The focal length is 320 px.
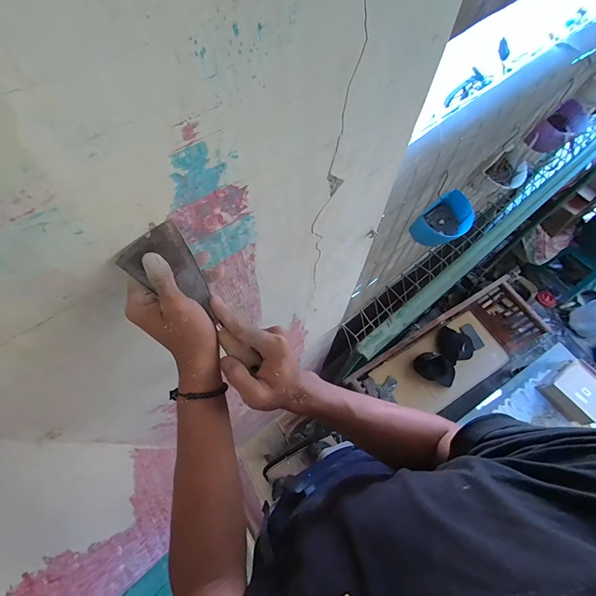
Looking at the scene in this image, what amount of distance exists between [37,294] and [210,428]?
0.22 meters

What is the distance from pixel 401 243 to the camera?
1.21 m

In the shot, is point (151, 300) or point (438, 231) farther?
point (438, 231)

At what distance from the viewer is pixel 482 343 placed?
2.12 metres

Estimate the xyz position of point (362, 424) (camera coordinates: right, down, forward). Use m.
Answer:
(0.083, 0.164, 0.418)

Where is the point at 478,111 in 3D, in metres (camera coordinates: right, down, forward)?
(0.475, -0.490, 0.850)

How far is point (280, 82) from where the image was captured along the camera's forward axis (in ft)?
0.97

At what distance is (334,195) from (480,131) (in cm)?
65.9

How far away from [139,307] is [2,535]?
34.1 centimetres

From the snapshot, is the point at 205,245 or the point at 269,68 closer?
the point at 269,68

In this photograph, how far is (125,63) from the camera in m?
0.21

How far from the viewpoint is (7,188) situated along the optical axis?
23.1 cm

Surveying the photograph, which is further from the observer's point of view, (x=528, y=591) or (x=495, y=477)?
(x=495, y=477)

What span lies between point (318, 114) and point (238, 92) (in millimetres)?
113

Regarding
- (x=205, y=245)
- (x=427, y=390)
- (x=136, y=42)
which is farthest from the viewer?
(x=427, y=390)

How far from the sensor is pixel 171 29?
0.706ft

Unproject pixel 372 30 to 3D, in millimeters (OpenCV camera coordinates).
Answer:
(70, -254, 306)

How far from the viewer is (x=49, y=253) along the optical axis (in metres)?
0.29

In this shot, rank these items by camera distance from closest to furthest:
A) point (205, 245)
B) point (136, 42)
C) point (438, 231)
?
point (136, 42)
point (205, 245)
point (438, 231)

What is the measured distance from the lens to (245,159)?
1.099 feet

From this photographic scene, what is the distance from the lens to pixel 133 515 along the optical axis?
66.5cm

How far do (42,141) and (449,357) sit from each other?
2248 mm

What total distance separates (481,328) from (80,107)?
93.57 inches
